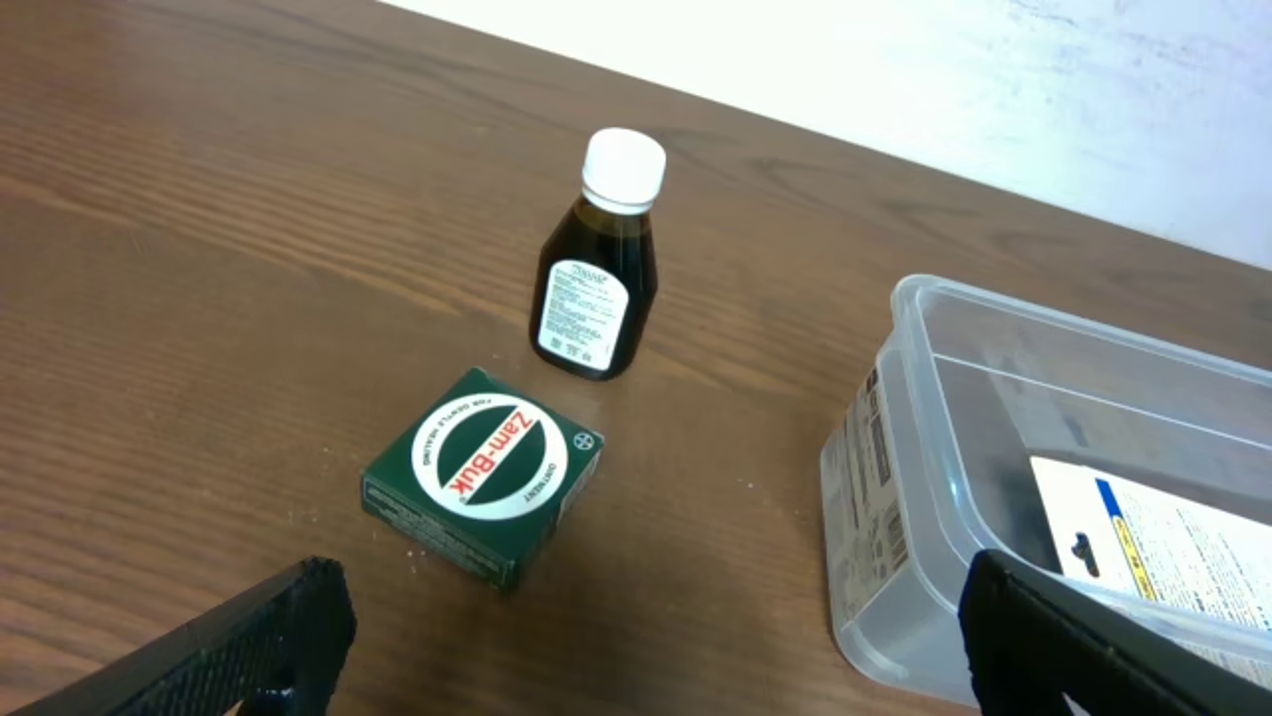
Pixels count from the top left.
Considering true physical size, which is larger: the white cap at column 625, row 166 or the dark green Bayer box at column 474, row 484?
dark green Bayer box
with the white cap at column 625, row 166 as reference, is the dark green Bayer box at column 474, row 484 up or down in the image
down
